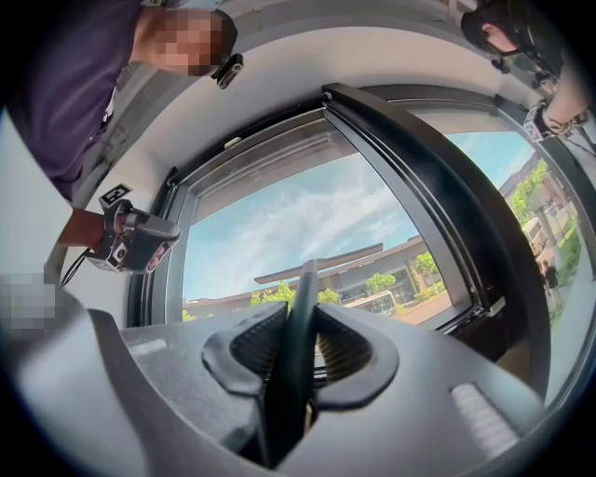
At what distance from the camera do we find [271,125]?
427 mm

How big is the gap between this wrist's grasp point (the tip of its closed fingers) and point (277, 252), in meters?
0.296

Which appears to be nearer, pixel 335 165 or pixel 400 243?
pixel 400 243

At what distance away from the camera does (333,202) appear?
0.380 meters

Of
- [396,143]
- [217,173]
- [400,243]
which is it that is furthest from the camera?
[217,173]

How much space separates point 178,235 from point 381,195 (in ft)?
1.513

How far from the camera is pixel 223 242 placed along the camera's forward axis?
0.471 m

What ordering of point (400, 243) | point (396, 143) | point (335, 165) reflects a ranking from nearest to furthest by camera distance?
point (396, 143), point (400, 243), point (335, 165)

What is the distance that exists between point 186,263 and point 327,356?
2.093 ft

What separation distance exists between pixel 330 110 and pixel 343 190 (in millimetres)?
309

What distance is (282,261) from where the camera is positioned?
1.258 ft

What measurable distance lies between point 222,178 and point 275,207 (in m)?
0.355

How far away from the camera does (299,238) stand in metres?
0.389

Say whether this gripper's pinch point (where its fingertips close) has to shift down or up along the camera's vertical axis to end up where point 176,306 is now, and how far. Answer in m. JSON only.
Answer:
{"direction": "down", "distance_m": 0.190}

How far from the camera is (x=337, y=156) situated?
413 millimetres

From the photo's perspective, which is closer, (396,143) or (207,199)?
(396,143)

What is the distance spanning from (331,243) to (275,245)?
158 mm

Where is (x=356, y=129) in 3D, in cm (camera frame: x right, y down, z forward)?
(14.3, -28.5, 30.0)

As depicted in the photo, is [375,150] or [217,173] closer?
[375,150]

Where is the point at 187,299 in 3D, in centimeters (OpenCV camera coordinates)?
(-42.7, 22.7, 43.1)

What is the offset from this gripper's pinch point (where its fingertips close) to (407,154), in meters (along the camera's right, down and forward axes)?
(0.198, -0.206, 0.090)

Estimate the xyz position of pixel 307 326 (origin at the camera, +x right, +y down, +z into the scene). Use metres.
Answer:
(0.005, 0.061, 0.091)

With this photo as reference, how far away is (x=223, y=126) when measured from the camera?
48.3cm

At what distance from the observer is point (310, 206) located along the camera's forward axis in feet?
1.326

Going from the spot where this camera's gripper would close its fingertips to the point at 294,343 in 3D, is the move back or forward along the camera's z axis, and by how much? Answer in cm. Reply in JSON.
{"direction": "back", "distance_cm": 2.7}

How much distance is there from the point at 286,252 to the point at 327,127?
1.628ft

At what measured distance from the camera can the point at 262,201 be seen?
475 millimetres
